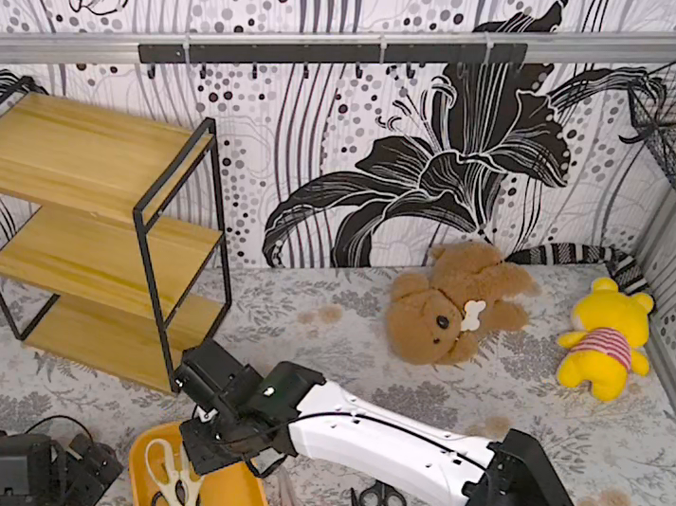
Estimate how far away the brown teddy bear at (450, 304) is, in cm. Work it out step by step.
Actual size ~ 22.7 cm
Edge pixels: (387, 342), (514, 266)
Size in pixels = sqrt((514 - 387)**2 + (342 - 266)**2) = 148 px
Focal length ~ 690 px
Distance = focal length * actual size / size in pixels = 690 * 22.7 / 148 = 105.8 cm
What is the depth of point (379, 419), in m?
0.61
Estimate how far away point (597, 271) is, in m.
1.24
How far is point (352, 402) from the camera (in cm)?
63.2
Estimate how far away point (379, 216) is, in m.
1.20
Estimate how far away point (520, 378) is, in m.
1.09
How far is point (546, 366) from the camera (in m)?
1.10
